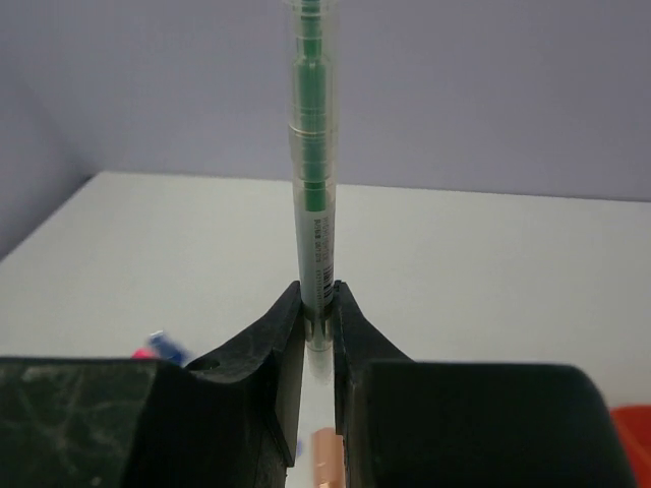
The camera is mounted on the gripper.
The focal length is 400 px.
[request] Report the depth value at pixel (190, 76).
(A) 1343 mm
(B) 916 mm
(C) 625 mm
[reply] C
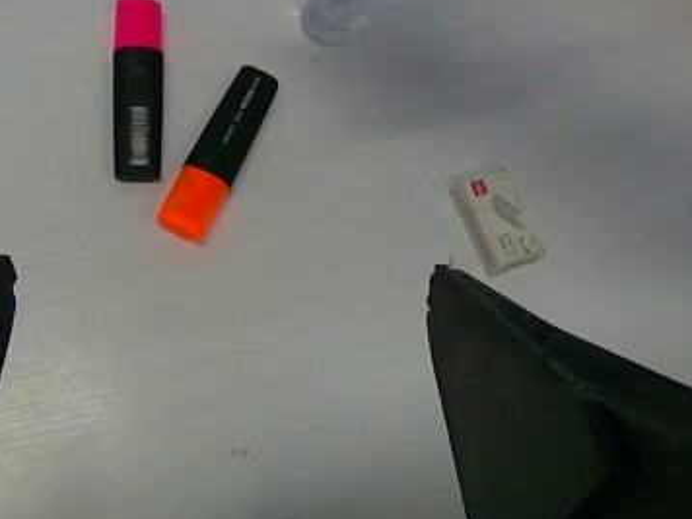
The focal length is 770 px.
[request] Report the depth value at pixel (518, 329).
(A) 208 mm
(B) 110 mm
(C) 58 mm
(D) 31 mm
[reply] B
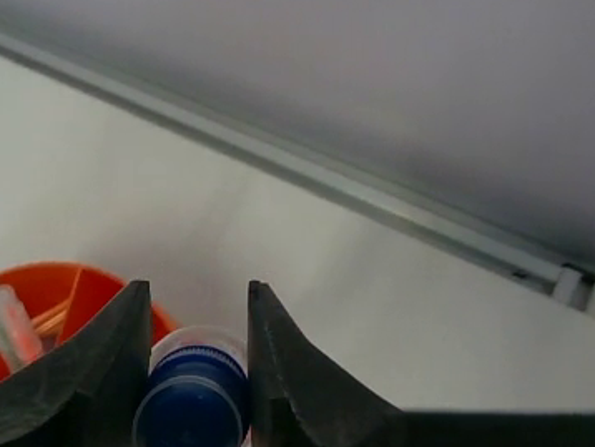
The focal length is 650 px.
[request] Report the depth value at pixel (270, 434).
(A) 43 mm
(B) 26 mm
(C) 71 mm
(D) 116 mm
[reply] C
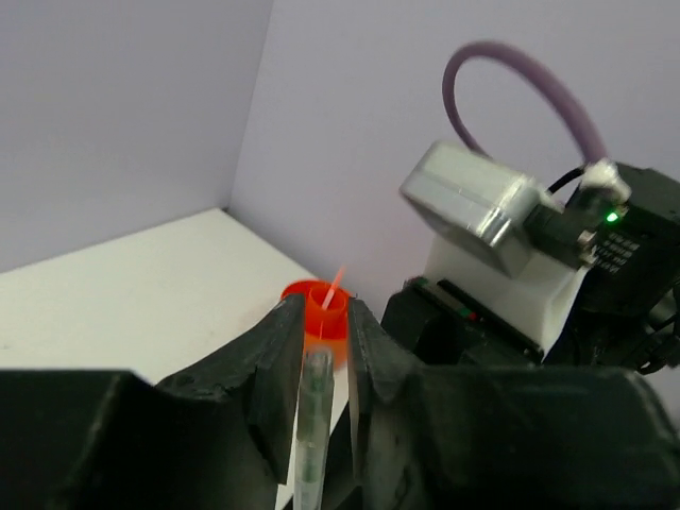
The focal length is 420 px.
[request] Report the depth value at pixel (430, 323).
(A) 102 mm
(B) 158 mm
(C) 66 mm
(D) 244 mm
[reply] B
